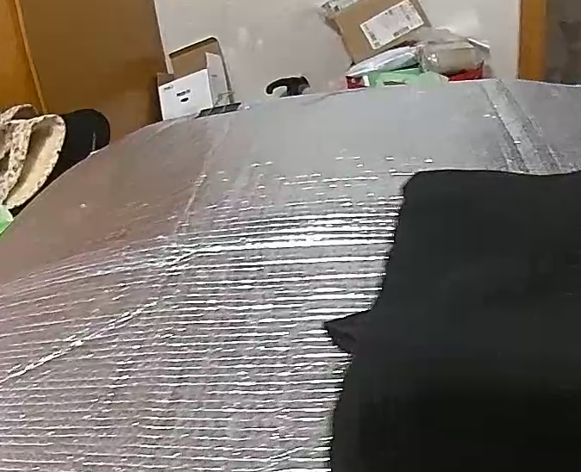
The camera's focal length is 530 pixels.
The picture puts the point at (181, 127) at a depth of 0.560 m.
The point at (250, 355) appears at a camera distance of 0.229 m.
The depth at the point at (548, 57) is 1.454 m.
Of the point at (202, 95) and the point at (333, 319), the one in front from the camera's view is the point at (333, 319).
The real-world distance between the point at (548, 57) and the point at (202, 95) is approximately 1.019 m.
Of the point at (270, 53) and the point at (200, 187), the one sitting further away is the point at (270, 53).
